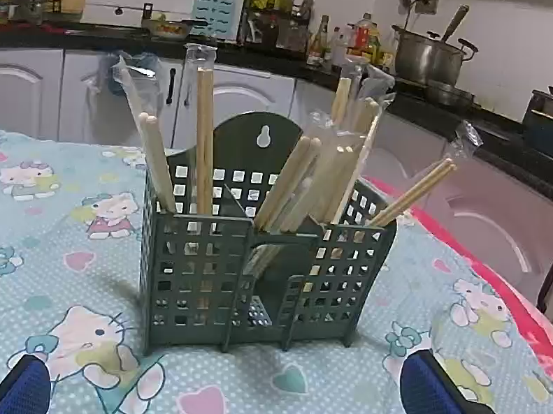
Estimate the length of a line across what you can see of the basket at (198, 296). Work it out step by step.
Physical size: about 17.6 cm
Opposite edges: (262, 113), (270, 342)
Apparent size = sqrt((270 - 262)^2 + (342 - 113)^2) = 229 px
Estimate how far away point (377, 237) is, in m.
0.304
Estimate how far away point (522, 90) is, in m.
1.067
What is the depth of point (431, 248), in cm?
54.3
